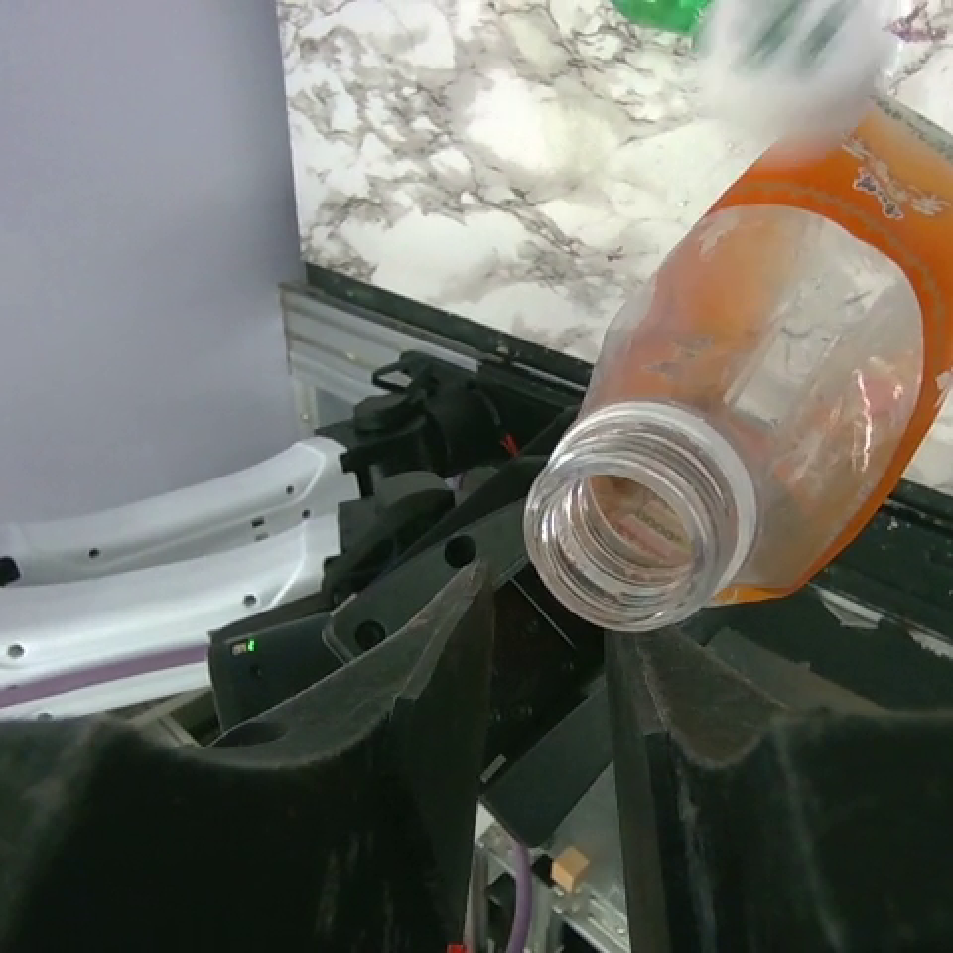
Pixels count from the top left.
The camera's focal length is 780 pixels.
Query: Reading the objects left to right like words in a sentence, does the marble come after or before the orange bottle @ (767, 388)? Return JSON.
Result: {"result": "before"}
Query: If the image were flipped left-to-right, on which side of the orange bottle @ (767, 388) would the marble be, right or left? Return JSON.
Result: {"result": "right"}
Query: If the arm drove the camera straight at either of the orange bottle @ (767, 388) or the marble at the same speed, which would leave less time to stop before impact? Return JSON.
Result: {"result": "the orange bottle"}
